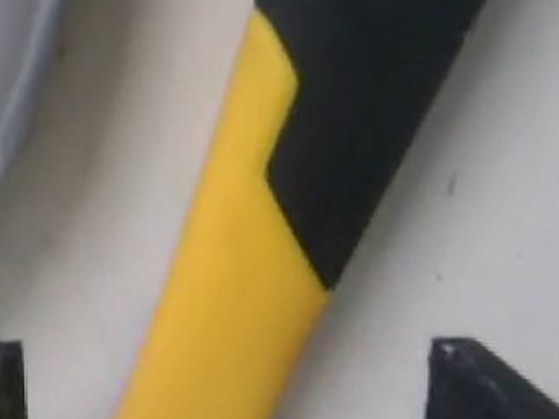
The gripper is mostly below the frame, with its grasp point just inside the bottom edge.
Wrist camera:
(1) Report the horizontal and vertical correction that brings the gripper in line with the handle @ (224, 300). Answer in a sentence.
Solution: Before approaching the handle @ (224, 300), the arm must first move 0.0 in to the left and 0.2 in up.
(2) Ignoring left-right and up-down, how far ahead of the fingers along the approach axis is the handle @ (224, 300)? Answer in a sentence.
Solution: Only counting the approach direction, the handle @ (224, 300) is forward of the fingertip plane by 0.7 in.
